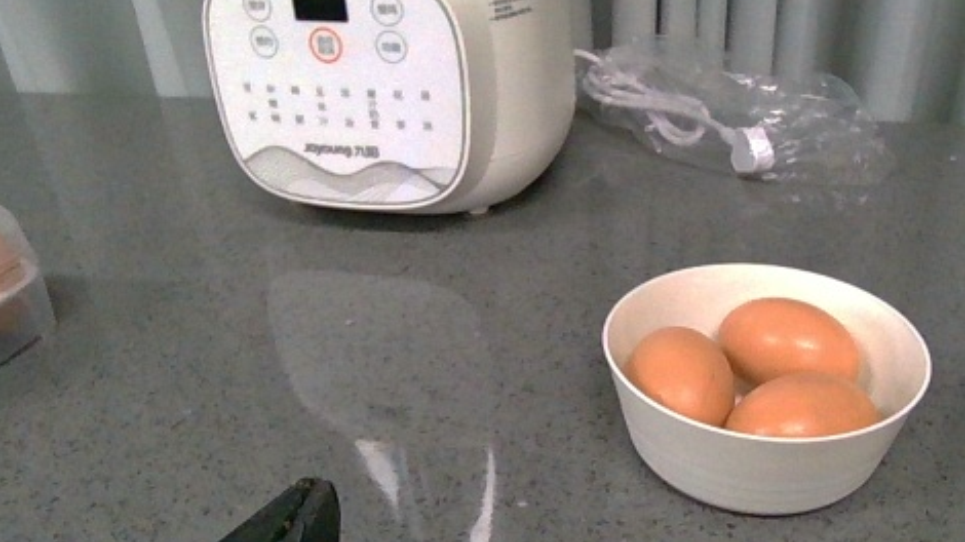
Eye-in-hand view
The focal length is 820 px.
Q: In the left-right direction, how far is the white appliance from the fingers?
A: 11.3 cm to the left
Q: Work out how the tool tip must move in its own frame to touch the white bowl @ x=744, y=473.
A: 4.3 cm to the right, 10.9 cm down, 13.2 cm forward
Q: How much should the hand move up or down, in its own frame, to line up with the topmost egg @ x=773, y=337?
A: 9.8 cm down
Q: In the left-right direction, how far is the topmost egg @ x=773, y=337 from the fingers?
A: 6.4 cm to the right
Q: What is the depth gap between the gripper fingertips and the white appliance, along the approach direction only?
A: roughly 36.1 cm
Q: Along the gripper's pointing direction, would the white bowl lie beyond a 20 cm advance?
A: nope
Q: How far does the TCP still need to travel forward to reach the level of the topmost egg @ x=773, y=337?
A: roughly 19.9 cm
